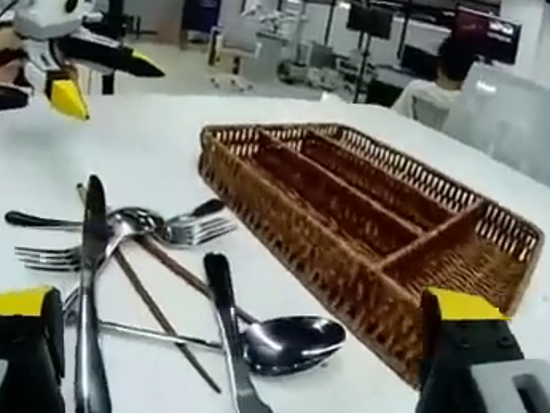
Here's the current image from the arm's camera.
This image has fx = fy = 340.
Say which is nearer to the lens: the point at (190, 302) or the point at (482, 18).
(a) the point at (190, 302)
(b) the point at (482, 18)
a

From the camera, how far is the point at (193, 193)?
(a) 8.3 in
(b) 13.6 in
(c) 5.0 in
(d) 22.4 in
b

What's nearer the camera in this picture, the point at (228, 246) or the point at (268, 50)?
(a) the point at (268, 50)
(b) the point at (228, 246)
b

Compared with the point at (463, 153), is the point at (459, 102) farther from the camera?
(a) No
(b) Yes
b

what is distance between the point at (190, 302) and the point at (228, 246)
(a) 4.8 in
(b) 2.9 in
b

